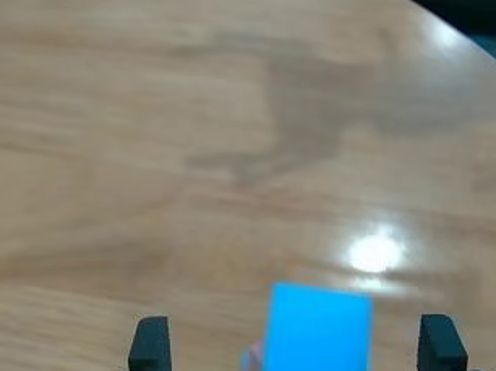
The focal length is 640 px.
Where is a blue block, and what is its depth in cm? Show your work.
Location: (318, 331)
Edges: (266, 345), (366, 359)
Span in the image = sqrt((366 - 266)^2 + (359 - 345)^2) = 101 px
Actual span: about 2.9 cm
Distance = focal length * actual span / span in the image = 640 * 2.9 / 101 = 18.4 cm
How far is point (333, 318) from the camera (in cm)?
18.8
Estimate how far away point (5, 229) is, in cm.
30.6
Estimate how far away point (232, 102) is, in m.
0.367
